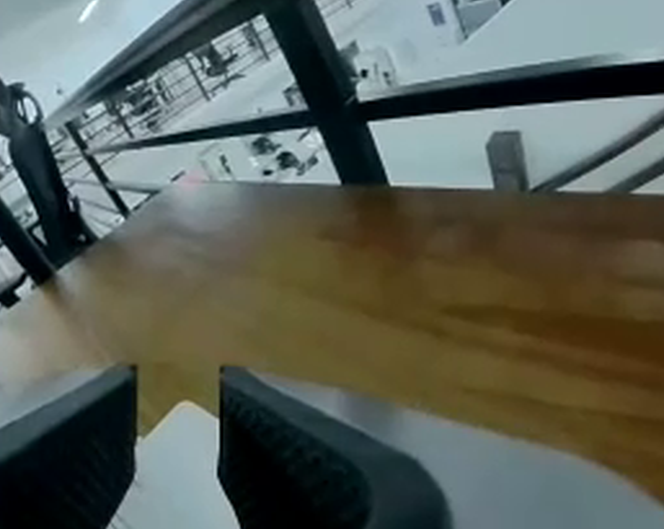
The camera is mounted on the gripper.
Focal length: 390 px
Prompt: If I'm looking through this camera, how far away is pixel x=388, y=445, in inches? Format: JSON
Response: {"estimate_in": 3.3}

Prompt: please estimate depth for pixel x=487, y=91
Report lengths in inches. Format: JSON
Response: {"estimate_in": 15.1}

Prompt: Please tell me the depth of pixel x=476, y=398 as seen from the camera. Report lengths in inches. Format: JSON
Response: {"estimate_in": 9.0}

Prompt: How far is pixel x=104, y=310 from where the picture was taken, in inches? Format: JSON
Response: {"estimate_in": 16.7}

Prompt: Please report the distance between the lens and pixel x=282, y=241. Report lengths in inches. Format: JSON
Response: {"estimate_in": 16.3}

